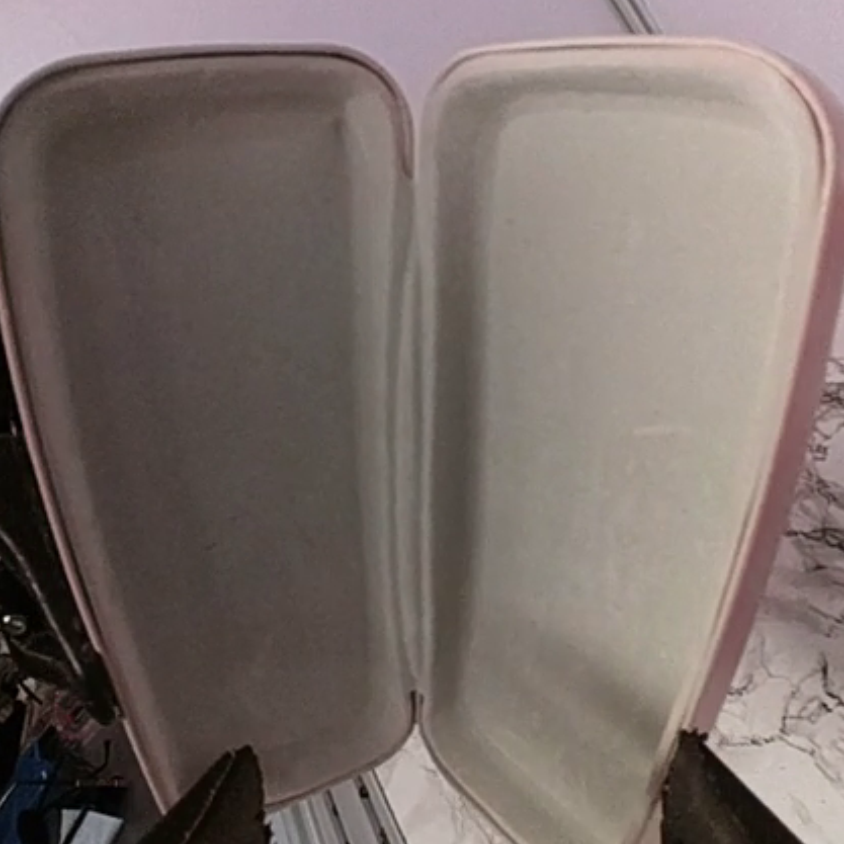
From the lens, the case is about 0.14 m away.
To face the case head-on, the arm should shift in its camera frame up.
